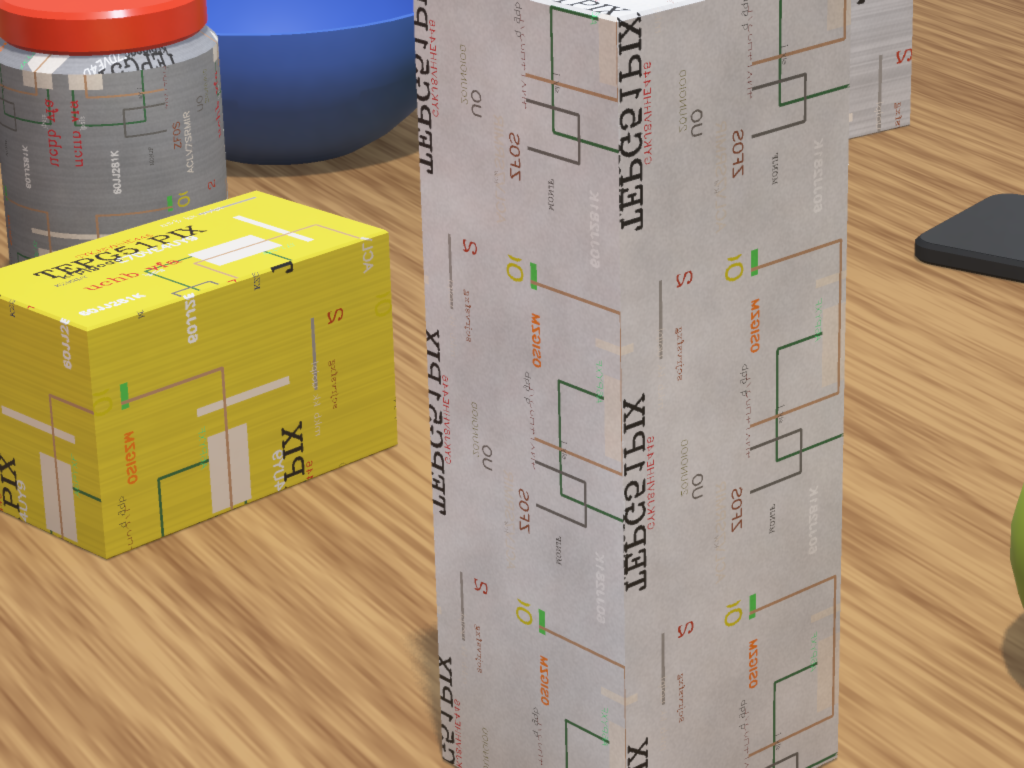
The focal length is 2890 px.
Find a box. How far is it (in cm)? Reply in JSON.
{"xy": [191, 368], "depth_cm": 84.4}
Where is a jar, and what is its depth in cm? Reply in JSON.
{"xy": [106, 118], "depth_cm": 97.5}
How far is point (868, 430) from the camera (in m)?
0.916
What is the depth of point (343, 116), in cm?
116.4
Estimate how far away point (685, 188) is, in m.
0.628
